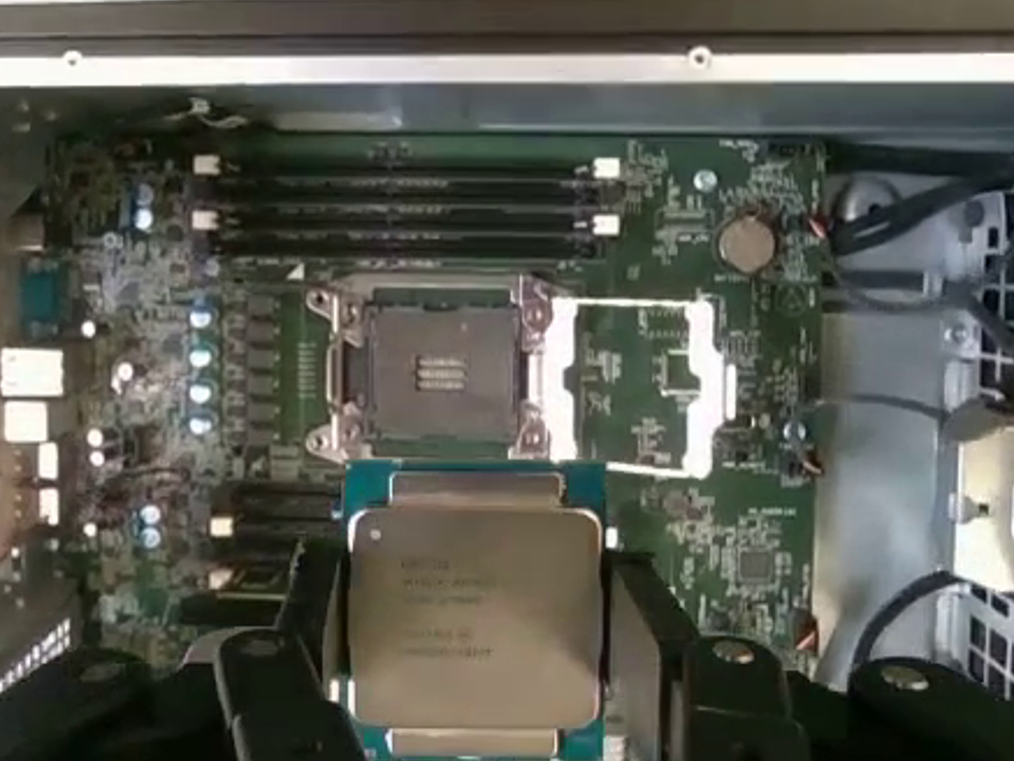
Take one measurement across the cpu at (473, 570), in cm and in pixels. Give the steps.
Physical span ≈ 5.0 cm
Edge pixels: (473, 465), (473, 757)
Span in pixels = 757 − 465 = 292 px
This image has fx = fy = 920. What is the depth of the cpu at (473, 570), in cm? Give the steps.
Depth = focal length × physical span ÷ span in pixels = 920 × 5.0 ÷ 292 = 15.8 cm
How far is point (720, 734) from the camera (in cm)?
9.1
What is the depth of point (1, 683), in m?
0.303
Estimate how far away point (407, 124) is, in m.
0.341
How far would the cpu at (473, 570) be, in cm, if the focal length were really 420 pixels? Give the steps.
Depth = focal length × physical span ÷ span in pixels = 420 × 5.0 ÷ 292 = 7.2 cm
